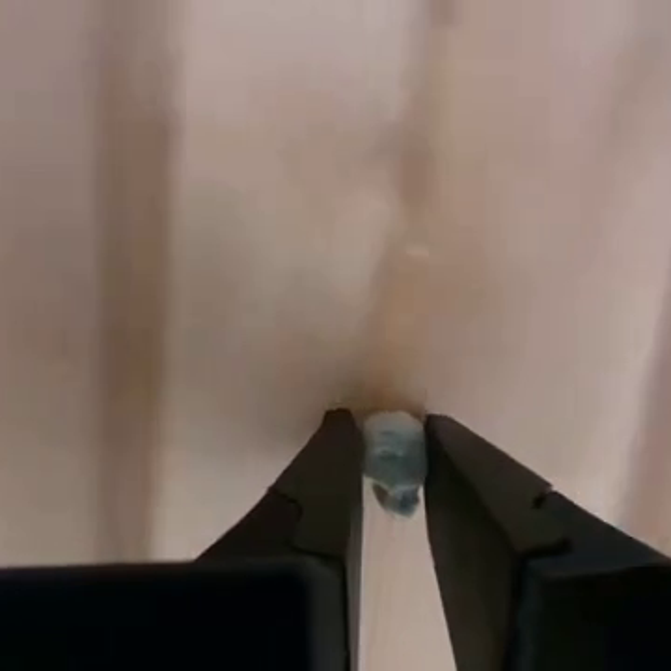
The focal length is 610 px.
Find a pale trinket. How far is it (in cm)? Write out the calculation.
Position in the image: (390, 461)
Opposite edges: (389, 411), (399, 515)
Size in pixels = sqrt((399 - 389)^2 + (515 - 411)^2) = 104 px
Real size: about 1.8 cm
Depth = focal length * real size / size in pixels = 610 * 1.8 / 104 = 10.6 cm
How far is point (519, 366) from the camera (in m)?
0.107
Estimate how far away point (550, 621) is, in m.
0.053
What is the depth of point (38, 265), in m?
0.103
